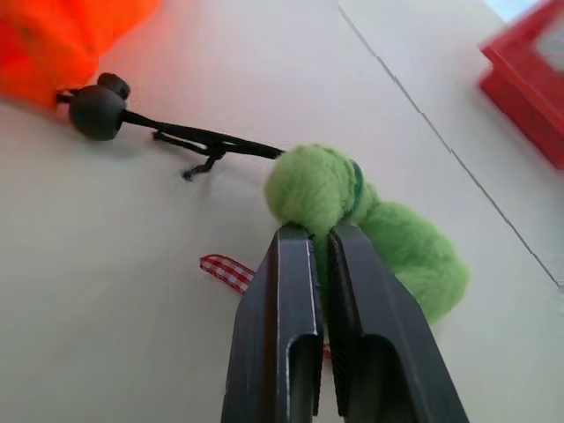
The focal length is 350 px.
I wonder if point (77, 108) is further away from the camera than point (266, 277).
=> Yes
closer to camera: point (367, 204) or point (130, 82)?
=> Point (367, 204)
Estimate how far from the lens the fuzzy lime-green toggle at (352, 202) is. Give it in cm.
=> 10.5 centimetres
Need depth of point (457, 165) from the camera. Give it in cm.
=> 21.3 centimetres
